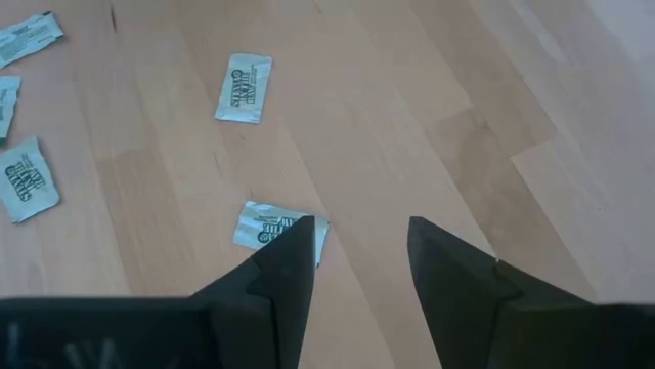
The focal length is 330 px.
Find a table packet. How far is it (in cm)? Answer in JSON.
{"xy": [239, 108], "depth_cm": 25.9}
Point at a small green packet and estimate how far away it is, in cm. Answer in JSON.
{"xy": [28, 190], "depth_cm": 23.5}
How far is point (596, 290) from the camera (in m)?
0.223
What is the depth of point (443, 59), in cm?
27.6
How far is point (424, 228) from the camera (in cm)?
9.9
